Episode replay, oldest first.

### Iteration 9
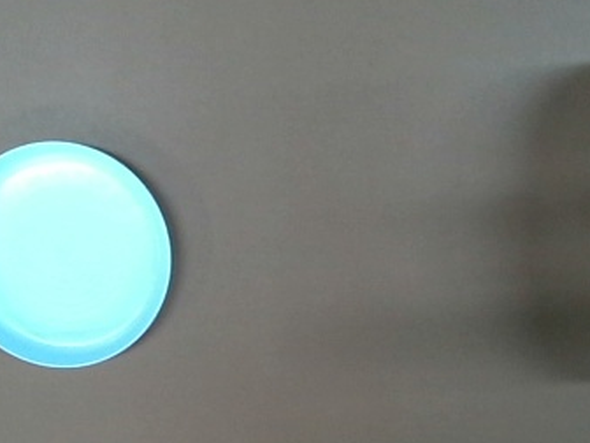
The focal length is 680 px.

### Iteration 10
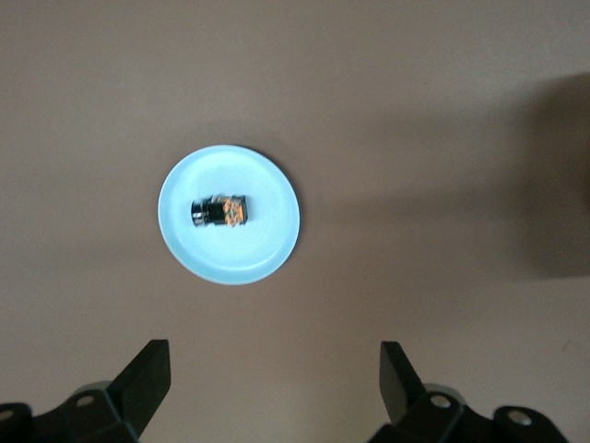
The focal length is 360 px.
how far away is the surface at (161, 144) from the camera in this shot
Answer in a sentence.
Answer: Its depth is about 45.5 cm.
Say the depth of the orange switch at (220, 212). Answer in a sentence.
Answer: It's 44.6 cm away.
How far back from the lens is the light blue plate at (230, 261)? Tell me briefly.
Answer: Approximately 49.4 cm.
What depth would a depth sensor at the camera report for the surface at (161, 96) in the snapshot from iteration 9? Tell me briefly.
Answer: Approximately 54.3 cm.
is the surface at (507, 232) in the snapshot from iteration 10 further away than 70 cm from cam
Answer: No
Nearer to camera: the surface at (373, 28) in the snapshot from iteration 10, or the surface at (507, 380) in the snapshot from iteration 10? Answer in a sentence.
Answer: The surface at (373, 28) in the snapshot from iteration 10 is nearer.
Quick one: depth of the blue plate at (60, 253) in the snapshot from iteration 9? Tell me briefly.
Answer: 54.6 cm.
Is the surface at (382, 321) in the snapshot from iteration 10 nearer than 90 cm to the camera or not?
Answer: Yes
